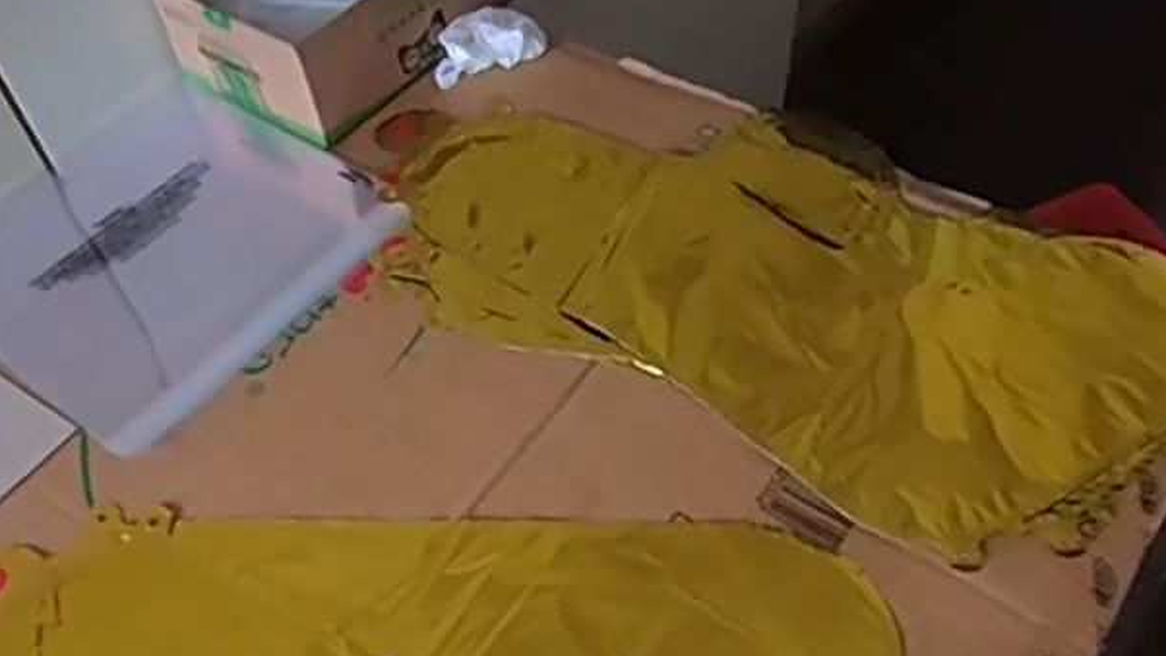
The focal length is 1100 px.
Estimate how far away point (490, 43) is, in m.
0.645
